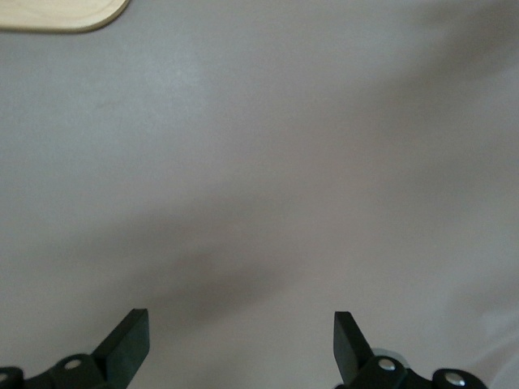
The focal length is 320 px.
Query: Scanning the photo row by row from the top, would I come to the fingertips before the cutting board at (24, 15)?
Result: no
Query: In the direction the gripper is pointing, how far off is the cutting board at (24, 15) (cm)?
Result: approx. 13.0cm
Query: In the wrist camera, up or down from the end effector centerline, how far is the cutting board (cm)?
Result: up 21.2cm
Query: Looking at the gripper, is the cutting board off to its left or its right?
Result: left
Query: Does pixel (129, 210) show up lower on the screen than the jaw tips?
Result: no
